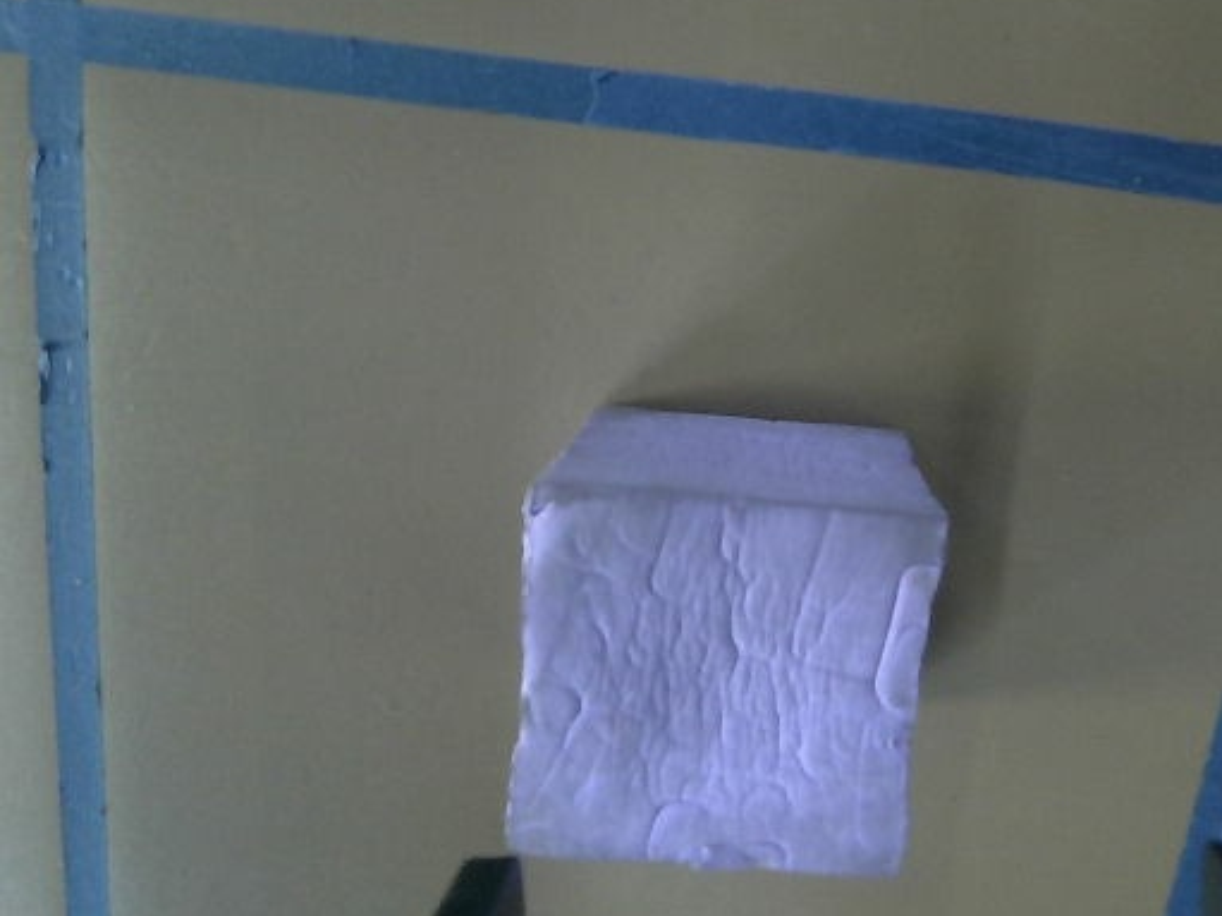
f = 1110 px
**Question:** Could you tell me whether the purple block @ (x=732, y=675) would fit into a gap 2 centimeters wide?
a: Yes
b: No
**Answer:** b

